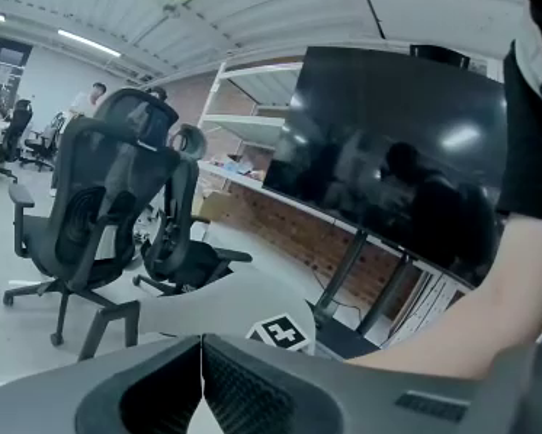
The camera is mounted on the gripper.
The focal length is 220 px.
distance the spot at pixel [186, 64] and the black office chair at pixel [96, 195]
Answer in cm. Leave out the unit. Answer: 426.7
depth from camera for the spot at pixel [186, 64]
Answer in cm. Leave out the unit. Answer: 362.8
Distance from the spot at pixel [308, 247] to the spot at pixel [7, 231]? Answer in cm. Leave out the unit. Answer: 251.0
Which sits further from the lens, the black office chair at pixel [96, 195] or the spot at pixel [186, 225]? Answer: spot at pixel [186, 225]
